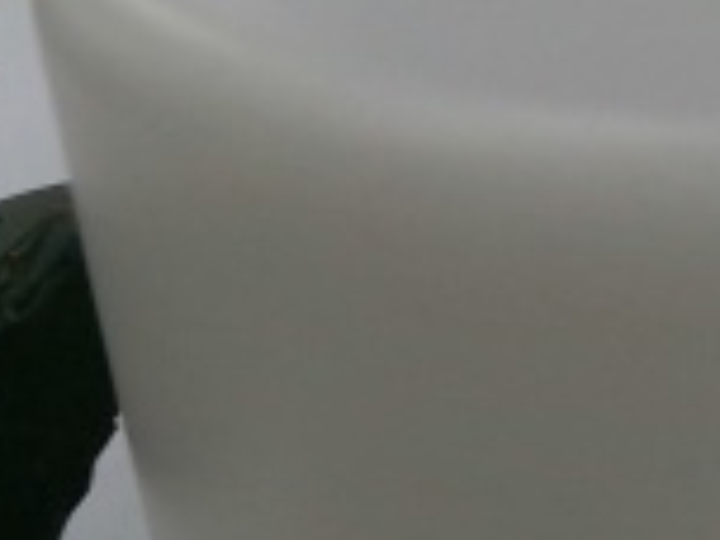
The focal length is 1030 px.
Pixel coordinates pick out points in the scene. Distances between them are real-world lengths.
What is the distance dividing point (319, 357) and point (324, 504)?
11mm

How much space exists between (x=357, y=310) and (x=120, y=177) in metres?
0.016

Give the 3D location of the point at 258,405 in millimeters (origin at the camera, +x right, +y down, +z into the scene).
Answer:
(-5, 7, 55)

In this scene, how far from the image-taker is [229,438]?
5.9cm

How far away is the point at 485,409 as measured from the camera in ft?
0.157

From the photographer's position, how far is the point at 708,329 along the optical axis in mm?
43

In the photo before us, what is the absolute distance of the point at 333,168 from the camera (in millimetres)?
45

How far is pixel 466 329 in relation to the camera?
46 mm

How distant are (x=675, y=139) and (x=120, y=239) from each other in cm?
3.1

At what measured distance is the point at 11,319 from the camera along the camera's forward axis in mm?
78

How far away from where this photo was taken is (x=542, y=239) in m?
0.042

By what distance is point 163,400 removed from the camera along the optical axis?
0.063 meters

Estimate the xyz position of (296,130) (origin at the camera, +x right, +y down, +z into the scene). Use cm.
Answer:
(-0.3, -0.6, 4.5)

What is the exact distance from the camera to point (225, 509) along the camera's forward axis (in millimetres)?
64

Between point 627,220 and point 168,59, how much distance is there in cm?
2.3

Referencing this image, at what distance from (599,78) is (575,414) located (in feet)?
0.050

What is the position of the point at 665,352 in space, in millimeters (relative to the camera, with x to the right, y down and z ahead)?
(13, 4, 44)
